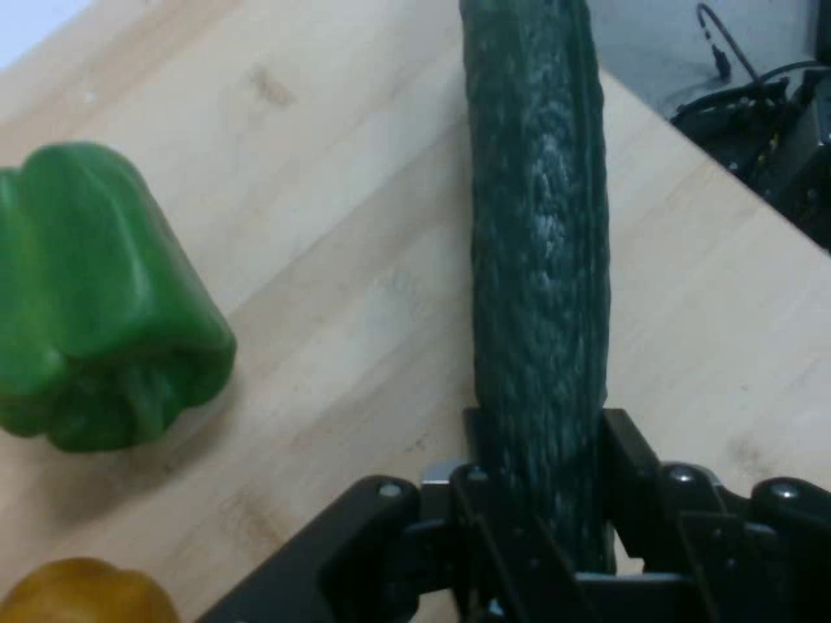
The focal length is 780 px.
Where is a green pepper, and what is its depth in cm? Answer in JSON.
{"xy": [103, 305], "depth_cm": 20.3}
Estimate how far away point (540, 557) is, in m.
0.104
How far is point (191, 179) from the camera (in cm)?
28.5
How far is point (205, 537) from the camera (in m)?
0.245
